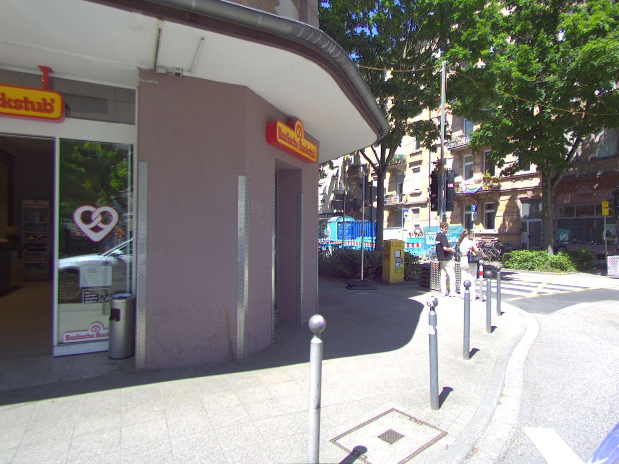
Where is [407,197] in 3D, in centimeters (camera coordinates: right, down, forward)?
(900, -304, 3463)

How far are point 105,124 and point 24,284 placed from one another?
5.73ft

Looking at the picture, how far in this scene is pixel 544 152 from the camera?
1589 centimetres

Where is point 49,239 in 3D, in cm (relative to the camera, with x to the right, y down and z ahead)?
(-264, 8, 403)

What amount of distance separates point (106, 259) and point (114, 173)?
79 centimetres

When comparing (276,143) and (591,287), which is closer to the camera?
(276,143)

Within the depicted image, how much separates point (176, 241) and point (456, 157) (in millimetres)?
28953

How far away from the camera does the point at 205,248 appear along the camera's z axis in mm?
4103

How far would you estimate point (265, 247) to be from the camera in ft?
19.6

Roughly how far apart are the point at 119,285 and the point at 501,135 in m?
17.4

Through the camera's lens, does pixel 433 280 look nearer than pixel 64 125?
No

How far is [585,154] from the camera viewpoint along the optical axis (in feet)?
67.7

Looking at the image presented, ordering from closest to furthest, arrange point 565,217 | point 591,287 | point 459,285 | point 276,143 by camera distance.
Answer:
point 276,143 → point 459,285 → point 591,287 → point 565,217

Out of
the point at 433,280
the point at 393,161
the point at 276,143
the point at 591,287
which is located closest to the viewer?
the point at 276,143

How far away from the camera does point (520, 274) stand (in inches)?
545

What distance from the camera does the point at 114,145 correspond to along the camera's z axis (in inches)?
148

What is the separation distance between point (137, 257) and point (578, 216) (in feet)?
79.3

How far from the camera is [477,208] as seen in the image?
91.0ft

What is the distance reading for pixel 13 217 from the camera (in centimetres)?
1035

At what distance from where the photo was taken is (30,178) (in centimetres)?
393

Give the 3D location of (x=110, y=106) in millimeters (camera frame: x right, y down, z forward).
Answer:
(-1891, -1154, 3737)

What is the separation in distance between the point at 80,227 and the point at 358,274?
8555 mm

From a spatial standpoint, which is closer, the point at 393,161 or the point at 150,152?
the point at 150,152
